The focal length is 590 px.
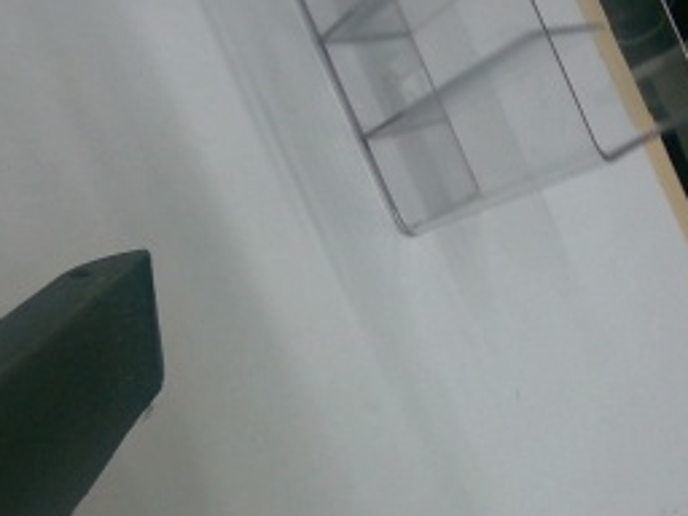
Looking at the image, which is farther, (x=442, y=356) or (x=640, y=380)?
(x=640, y=380)

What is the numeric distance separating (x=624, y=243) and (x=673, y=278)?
5.6 cm

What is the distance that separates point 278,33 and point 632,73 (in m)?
0.128

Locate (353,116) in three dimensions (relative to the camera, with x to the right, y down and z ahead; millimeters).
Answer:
(4, -54, 223)

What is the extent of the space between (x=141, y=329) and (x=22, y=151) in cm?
9.2

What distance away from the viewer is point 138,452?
0.506 ft

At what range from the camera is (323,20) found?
22.7 centimetres

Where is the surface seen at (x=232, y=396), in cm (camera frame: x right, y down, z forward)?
(-3.2, 4.0, 17.2)

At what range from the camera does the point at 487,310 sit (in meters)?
0.247

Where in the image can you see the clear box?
(490, 84)

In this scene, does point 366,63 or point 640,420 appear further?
point 640,420

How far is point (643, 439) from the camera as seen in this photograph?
0.297 m

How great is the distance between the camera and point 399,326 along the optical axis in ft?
0.708

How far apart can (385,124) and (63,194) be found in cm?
11.0

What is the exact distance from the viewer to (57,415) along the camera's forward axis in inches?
2.77

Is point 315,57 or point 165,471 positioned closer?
point 165,471

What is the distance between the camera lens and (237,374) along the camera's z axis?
0.175m

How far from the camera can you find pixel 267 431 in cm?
17.6
